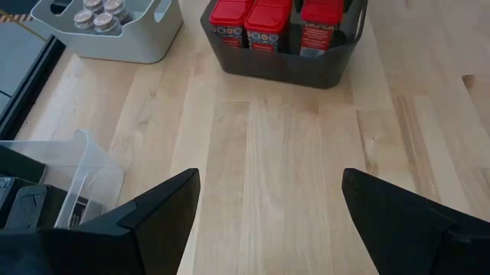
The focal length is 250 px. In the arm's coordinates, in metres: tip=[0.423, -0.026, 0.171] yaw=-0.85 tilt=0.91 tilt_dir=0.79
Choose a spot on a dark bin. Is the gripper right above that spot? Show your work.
Dark bin: pixel (283, 56)
Where the gripper would land: (273, 246)
Error right in the image: about 0.026 m
Error up in the image: about 0.210 m
Image right, in the arm's axes = (cos(yaw), sin(yaw)) = (cos(-0.85), sin(-0.85)) = (0.660, -0.751)
Image up, in the arm's axes = (-sin(yaw), cos(yaw)) = (0.751, 0.660)
Move = error right * image right + error up * image up = 0.026 * (0.660, -0.751) + 0.210 * (0.751, 0.660) = (0.175, 0.119) m
Target = tip + move = (0.423, -0.026) + (0.175, 0.119) = (0.598, 0.093) m
Length of the move = sqrt(0.175^2 + 0.119^2) = 0.212 m
Lined up (within 0.02 m)? 0.212 >= 0.02, so no
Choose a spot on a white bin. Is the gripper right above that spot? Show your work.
White bin: pixel (115, 38)
Where the gripper would land: (273, 246)
Error right in the image: about -0.214 m
Error up in the image: about 0.277 m
Image right, in the arm's axes = (cos(yaw), sin(yaw)) = (cos(-0.85), sin(-0.85)) = (0.660, -0.751)
Image up, in the arm's axes = (-sin(yaw), cos(yaw)) = (0.751, 0.660)
Move = error right * image right + error up * image up = -0.214 * (0.660, -0.751) + 0.277 * (0.751, 0.660) = (0.067, 0.344) m
Target = tip + move = (0.423, -0.026) + (0.067, 0.344) = (0.490, 0.318) m
Length of the move = sqrt(0.067^2 + 0.344^2) = 0.350 m
Lined up (within 0.02 m)? 0.350 >= 0.02, so no
